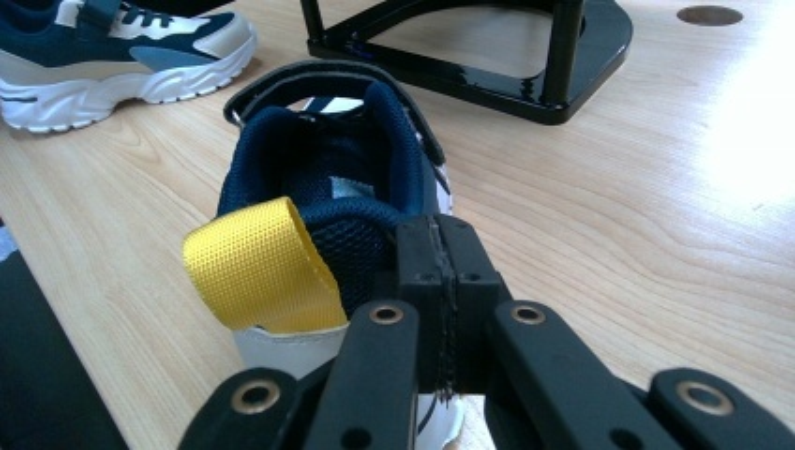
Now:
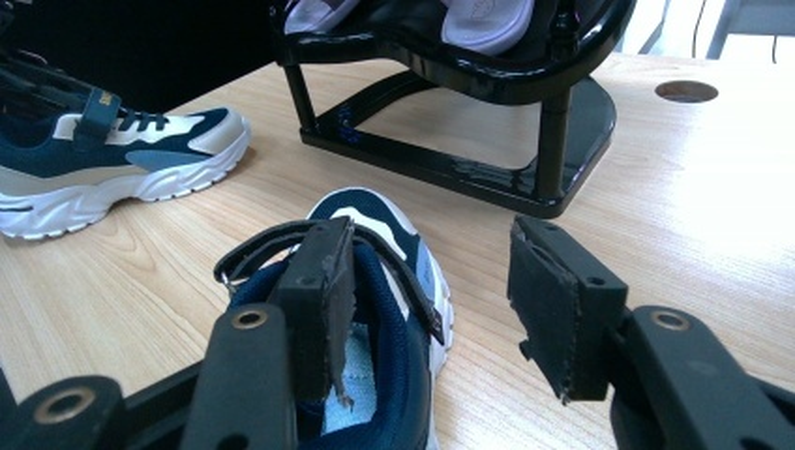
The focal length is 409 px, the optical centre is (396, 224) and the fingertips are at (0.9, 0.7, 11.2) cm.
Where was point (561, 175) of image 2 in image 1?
[570, 81]
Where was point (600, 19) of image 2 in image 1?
out of view
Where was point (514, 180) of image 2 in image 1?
[522, 88]
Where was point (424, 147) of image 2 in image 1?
[433, 57]
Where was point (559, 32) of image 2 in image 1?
out of view
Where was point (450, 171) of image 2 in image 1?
[458, 79]
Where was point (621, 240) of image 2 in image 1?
[625, 145]
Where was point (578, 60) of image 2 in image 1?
out of view
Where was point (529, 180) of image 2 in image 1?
[537, 87]
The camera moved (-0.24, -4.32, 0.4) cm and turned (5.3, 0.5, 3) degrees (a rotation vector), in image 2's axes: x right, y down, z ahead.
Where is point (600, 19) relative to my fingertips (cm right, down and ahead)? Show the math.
Same point in image 1: out of view, so can't triangulate
Depth by eye ≈ 21.5 cm
Right of the camera ≈ 10.9 cm
Down from the camera ≈ -10.9 cm
From the fingertips = (right, down, depth) − fingertips = (10.9, -10.9, 21.5) − (0.9, 0.7, 11.2) = (10.0, -11.6, 10.3) cm
Would the fingertips close on that exact spot? no
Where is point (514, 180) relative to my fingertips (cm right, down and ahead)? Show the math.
Same point in image 1: (522, 88)
Lens distortion: small
Without the rotation = (522, 88) rotated by (-5.3, -0.5, -3) degrees = (509, 123)
Shift in y = 123 − 180 = -57 px
Pixels from centre = 123 − 224 = -101 px
Depth = (focal length × move down − pixels from centre × move ahead) / shift = (409 × (-4.32) − (-101) × 0.4) / (-57) = (-1766.88 − (-40.4)) / (-57) = -1726.48 / (-57) = 30.3 cm
Right of the camera = (x − centre x) × depth / focal length = (514 − 396) × 30.3 / 409 = 8.7 cm
Down from the camera = (y − centre y) × depth / focal length = (180 − 224) × 30.3 / 409 = -3.3 cm
From the fingertips = (right, down, depth) − fingertips = (8.7, -3.3, 30.3) − (0.9, 0.7, 11.2) = (7.8, -4.0, 19.1) cm
Would the fingertips close on that exact spot? no
